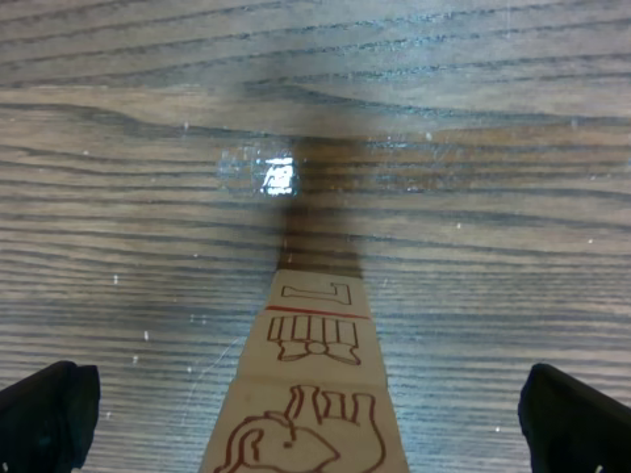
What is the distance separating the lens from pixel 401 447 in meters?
0.066

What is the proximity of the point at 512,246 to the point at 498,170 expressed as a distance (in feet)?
0.082

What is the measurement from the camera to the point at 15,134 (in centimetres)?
13.3

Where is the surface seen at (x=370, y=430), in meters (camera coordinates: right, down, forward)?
(0.009, 0.031, 0.068)

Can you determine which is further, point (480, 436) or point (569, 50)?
point (480, 436)

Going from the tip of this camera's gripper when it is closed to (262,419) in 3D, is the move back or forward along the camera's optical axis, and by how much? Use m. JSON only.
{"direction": "back", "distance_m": 0.027}

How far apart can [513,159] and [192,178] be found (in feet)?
0.326

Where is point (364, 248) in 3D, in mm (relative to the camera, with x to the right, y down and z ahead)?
(16, 4, 140)

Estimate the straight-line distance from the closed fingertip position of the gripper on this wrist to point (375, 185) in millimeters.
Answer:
68

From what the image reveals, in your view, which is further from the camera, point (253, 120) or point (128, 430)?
point (128, 430)

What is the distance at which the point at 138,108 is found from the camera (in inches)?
5.13

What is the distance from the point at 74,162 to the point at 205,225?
4.7 cm

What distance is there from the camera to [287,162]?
0.134 meters

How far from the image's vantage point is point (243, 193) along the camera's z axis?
0.136 m

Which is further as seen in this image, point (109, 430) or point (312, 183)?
point (109, 430)

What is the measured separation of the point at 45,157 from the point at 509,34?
14.7 cm

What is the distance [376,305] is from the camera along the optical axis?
0.144 meters

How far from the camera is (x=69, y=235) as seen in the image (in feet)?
0.461

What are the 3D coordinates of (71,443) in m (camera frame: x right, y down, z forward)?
(-0.049, 0.042, 0.082)

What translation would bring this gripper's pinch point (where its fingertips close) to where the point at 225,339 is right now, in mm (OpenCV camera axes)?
(-26, 2, 54)

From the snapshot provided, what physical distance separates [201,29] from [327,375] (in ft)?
0.342

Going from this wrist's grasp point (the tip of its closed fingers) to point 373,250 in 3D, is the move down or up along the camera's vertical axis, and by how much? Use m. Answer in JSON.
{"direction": "up", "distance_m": 0.029}

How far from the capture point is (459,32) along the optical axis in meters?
0.124

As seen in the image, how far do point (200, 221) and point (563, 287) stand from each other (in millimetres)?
120

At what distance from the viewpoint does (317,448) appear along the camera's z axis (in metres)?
0.063
